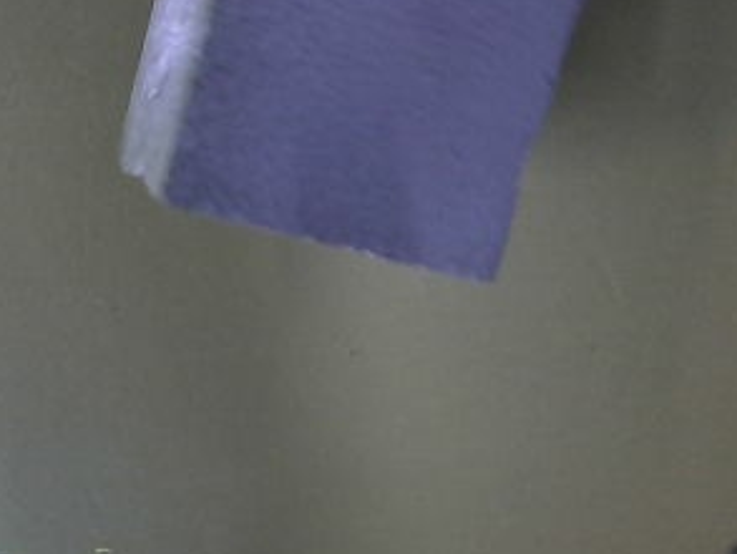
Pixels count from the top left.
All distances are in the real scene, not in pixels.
direct distance the spot at pixel (265, 414)–the spot at pixel (1, 293):
0.079 m
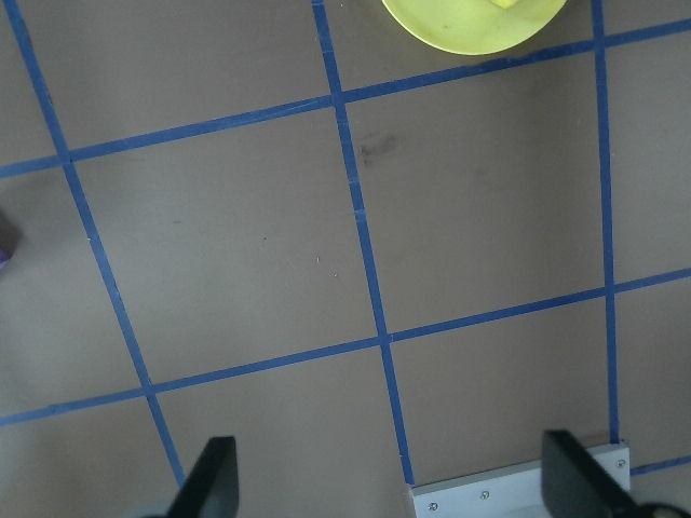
direct distance the spot at pixel (539, 490)–the spot at pixel (91, 108):
0.608 m
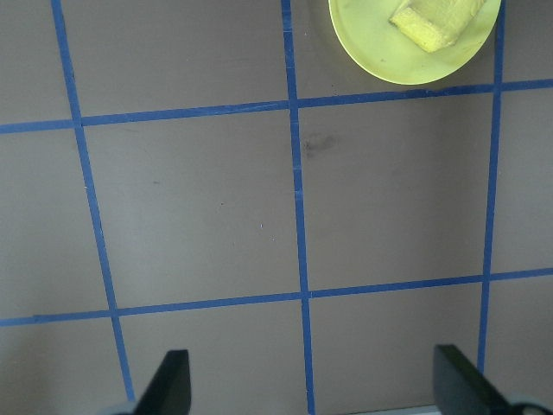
direct distance the spot at pixel (390, 268)–the spot at pixel (296, 369):
0.188 m
